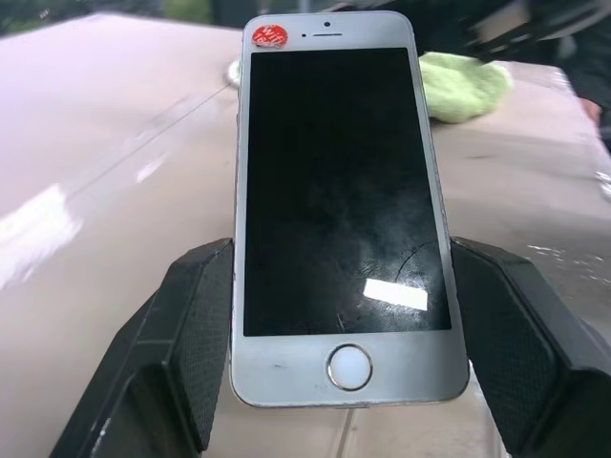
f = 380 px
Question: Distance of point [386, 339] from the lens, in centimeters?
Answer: It's 9.0 centimeters away.

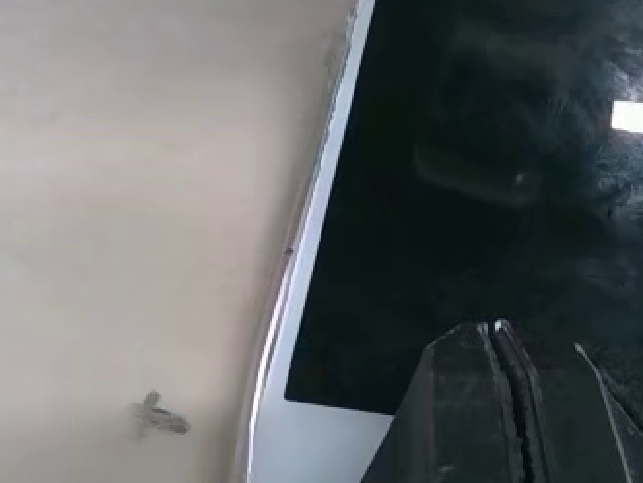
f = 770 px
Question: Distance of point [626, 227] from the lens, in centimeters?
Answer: It's 11.0 centimeters away.

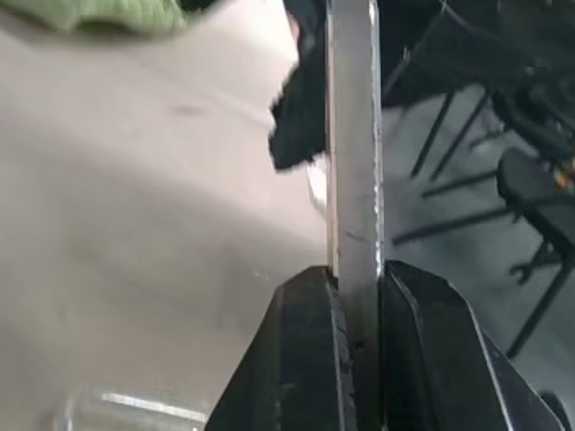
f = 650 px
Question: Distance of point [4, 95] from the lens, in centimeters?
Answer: It's 27.0 centimeters away.

